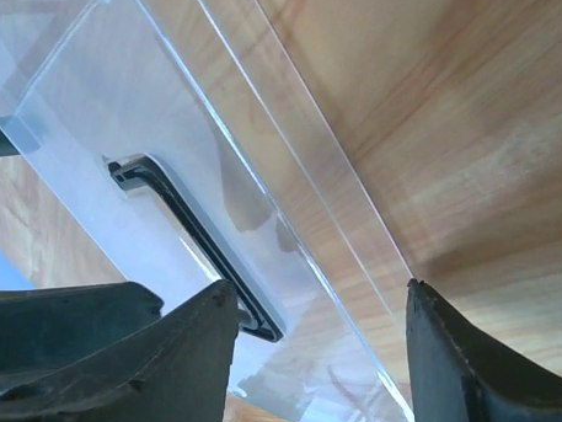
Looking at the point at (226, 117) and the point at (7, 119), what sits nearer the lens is the point at (226, 117).
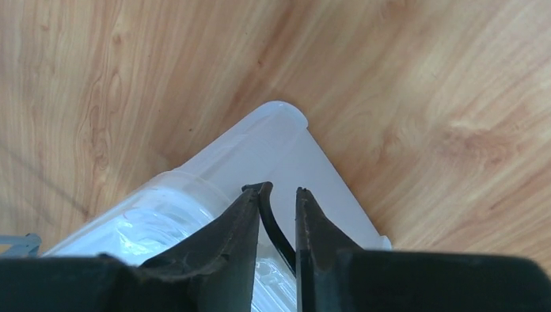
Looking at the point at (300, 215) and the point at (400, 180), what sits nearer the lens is the point at (300, 215).
